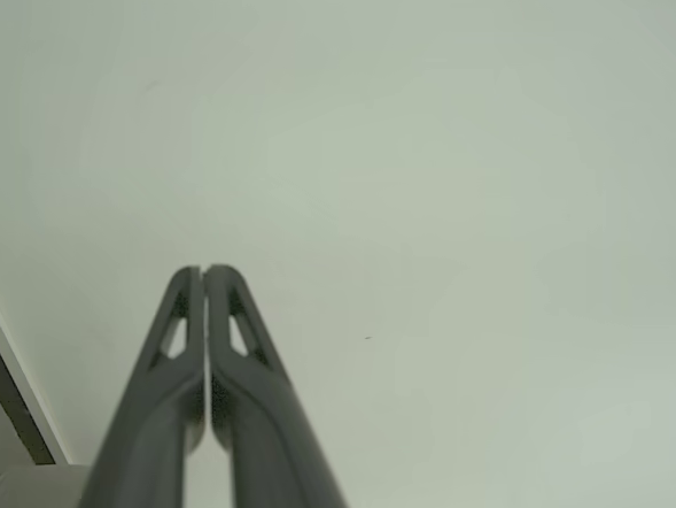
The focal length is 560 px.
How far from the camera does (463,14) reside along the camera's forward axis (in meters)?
0.609

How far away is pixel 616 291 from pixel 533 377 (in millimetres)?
173

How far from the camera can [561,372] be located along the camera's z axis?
0.917 metres

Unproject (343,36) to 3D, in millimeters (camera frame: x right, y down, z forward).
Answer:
(5, -229, 601)

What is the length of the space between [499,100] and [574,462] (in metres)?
0.664

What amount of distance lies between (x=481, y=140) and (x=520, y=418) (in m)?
0.488

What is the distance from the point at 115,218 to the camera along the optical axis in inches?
26.58

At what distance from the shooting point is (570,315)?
0.857 meters

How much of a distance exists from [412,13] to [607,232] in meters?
0.379

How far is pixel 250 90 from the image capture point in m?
0.615

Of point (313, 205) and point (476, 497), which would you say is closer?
point (313, 205)

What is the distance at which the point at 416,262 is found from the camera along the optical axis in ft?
2.550

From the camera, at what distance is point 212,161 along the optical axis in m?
0.654

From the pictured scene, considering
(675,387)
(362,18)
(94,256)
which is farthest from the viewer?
(675,387)

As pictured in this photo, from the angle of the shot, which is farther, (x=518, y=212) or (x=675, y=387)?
(x=675, y=387)

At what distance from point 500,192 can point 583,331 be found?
26.7cm

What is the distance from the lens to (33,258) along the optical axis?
68.9 cm

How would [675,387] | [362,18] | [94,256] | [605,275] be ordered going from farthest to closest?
[675,387] → [605,275] → [94,256] → [362,18]

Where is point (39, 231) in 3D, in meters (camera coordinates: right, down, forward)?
(-0.387, -0.029, 0.669)

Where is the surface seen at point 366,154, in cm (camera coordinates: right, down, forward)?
(3.1, -11.7, 68.1)

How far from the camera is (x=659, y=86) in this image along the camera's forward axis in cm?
68.3

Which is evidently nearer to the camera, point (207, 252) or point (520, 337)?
point (207, 252)

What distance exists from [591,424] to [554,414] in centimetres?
6.7
